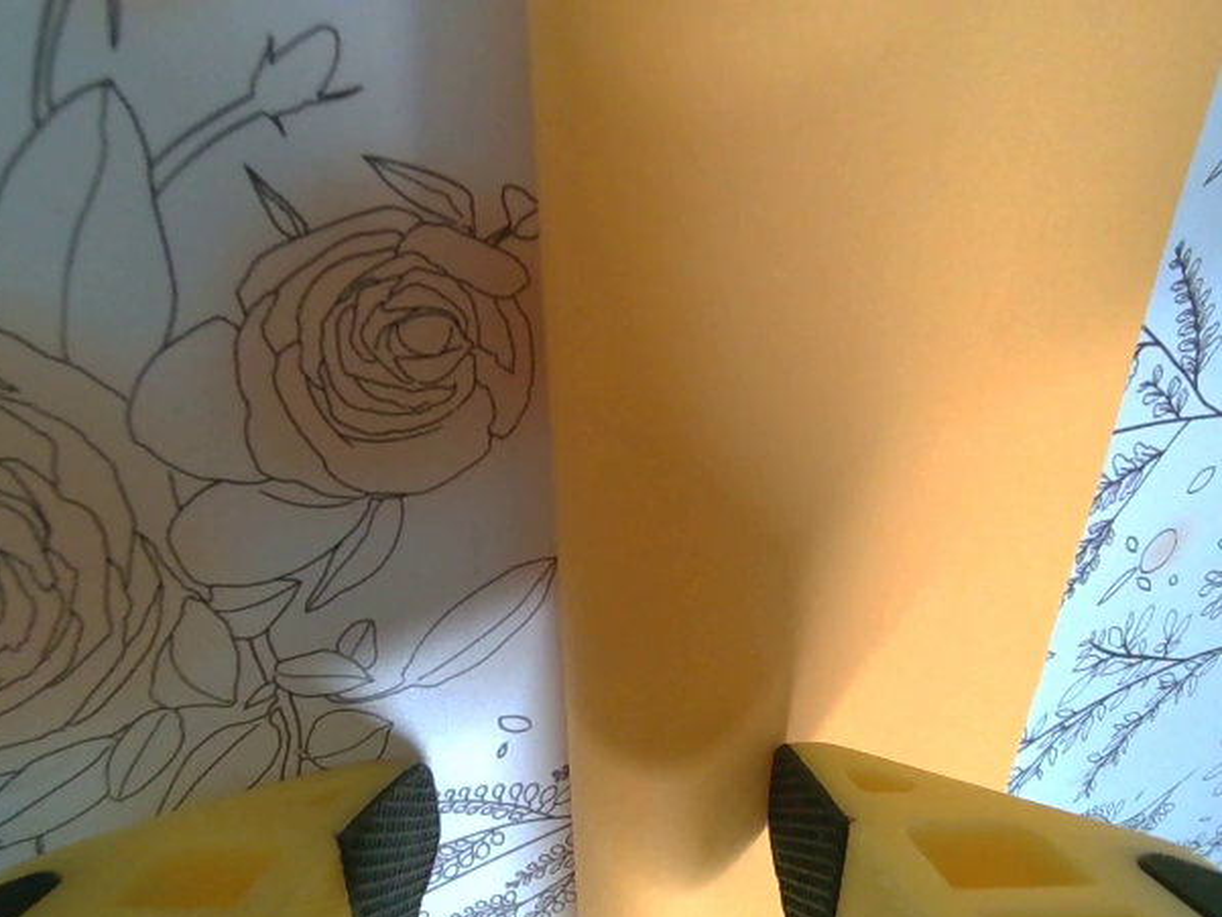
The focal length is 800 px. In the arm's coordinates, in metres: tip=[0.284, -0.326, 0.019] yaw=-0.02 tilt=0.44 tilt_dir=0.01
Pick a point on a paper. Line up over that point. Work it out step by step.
Paper: pixel (238, 493)
Spot straight below the gripper: (581, 760)
Offset right in the picture: about -0.031 m
Offset up in the picture: about 0.042 m
Picture right, in the arm's axes = (cos(yaw), sin(yaw)) = (cos(-0.02), sin(-0.02)) = (1.000, -0.020)
Picture up, in the arm's axes = (-sin(yaw), cos(yaw)) = (0.020, 1.000)
Move = offset right * picture right + offset up * picture up = -0.031 * (1.000, -0.020) + 0.042 * (0.020, 1.000) = (-0.030, 0.043) m
Goal = tip + move = (0.284, -0.326) + (-0.030, 0.043) = (0.254, -0.283) m
Length of the move = sqrt((-0.030)^2 + 0.043^2) = 0.052 m
Lined up to begin with (within 0.02 m)? 0.052 >= 0.02, so no
